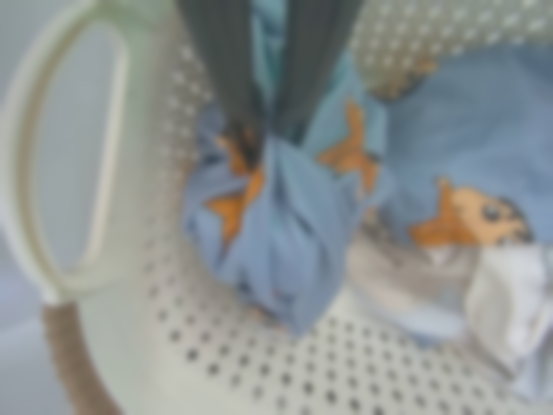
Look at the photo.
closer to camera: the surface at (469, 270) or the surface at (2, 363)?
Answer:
surface at (469, 270)
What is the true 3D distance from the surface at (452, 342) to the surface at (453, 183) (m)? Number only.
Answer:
0.106
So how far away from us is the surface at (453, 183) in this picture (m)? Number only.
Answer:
0.144
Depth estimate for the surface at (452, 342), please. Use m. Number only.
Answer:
0.180
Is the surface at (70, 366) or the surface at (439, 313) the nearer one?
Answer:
surface at (70, 366)
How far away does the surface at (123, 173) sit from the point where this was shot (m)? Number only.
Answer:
0.110
